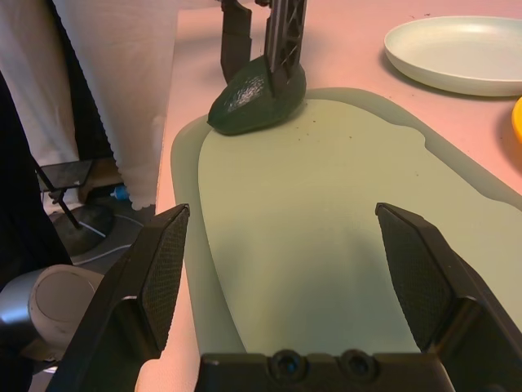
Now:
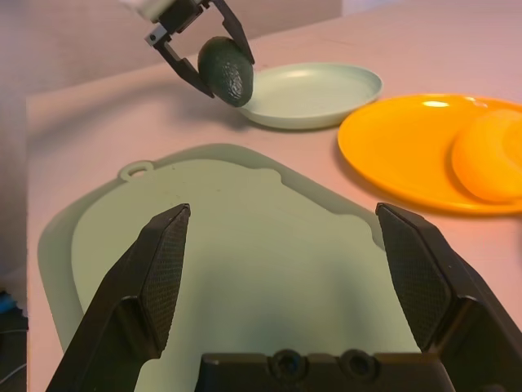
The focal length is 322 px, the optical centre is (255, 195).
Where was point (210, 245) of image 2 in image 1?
[333, 188]
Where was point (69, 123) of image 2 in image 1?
[214, 41]
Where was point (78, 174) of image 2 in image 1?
[216, 90]
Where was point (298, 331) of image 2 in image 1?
hidden
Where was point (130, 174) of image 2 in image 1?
hidden
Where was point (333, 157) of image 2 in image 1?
[495, 132]
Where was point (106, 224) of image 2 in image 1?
[235, 141]
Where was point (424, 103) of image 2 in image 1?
out of view
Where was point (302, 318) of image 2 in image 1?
hidden
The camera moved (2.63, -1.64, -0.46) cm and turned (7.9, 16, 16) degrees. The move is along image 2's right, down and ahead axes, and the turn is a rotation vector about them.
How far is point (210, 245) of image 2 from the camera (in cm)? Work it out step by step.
In image 1: (333, 188)
Lens distortion: small
With the camera's turn undone = (333, 188) rotated by (-7.9, -16, -16) degrees = (244, 223)
Parallax in x = 244 - 210 = 34 px
Pixels from centre = 244 - 255 = -11 px
Depth = (focal length * move right - pixels from centre * move ahead) / parallax = (322 * 2.63 - (-11) * (-0.46)) / 34 = (846.86 - 5.06) / 34 = 841.8 / 34 = 24.8 cm
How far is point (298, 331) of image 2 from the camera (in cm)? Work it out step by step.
In image 1: hidden, so can't triangulate
Depth by eye ≈ 18.3 cm
